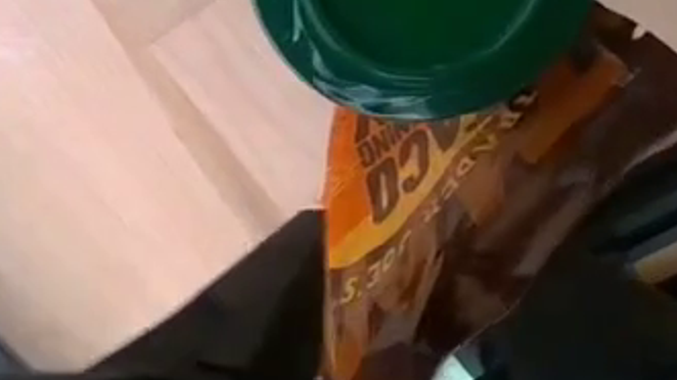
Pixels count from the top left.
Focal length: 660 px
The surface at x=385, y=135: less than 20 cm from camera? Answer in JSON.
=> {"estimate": true}
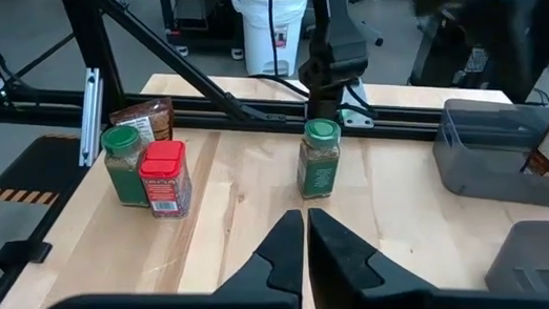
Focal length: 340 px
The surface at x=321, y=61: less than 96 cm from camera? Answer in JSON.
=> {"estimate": true}
